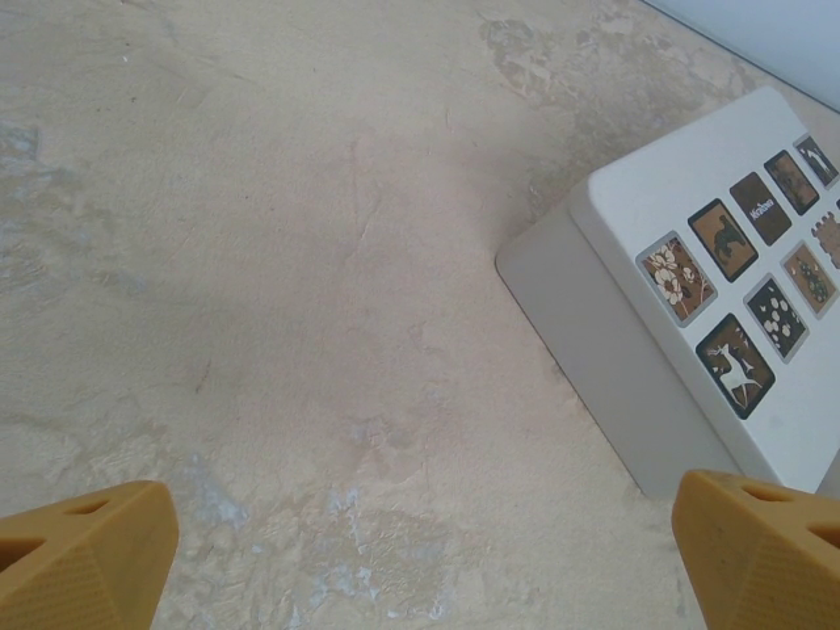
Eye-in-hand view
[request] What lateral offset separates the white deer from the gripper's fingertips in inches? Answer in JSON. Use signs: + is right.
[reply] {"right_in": 5.8}
